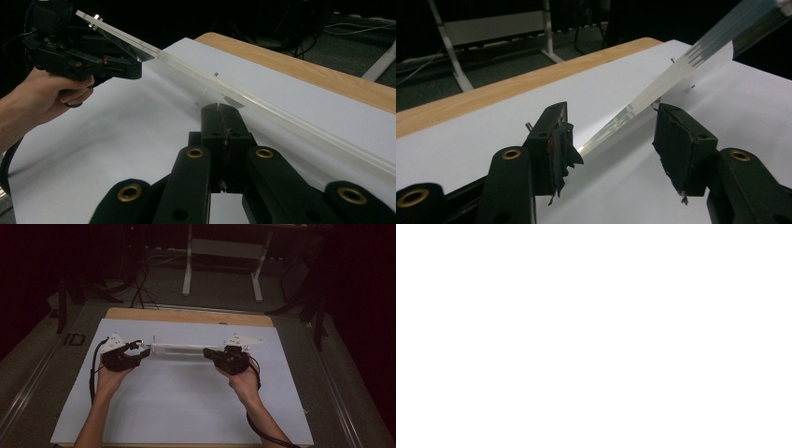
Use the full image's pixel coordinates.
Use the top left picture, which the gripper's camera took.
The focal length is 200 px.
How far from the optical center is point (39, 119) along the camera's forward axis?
28.6 cm

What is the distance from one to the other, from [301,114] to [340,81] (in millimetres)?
144

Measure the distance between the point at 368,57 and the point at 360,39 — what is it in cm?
24.9

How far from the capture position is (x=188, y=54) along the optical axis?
533 mm

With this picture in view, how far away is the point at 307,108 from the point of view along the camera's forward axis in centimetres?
34.2

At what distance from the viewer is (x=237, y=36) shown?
153.8 centimetres

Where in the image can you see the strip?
[280, 114]

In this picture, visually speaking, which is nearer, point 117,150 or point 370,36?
point 117,150

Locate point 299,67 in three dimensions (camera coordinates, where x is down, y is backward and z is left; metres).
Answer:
(-0.099, -0.453, -0.228)

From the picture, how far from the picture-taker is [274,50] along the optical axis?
156.1 centimetres

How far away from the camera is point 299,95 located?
366mm

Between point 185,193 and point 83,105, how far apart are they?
18.38 inches

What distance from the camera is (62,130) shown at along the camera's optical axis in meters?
0.402

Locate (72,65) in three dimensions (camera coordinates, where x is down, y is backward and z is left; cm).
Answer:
(-5.2, -22.8, 14.2)

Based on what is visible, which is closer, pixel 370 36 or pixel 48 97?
pixel 48 97

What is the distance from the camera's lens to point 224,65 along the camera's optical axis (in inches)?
18.61

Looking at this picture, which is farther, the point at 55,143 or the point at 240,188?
the point at 55,143

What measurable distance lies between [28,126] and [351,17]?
2377 mm
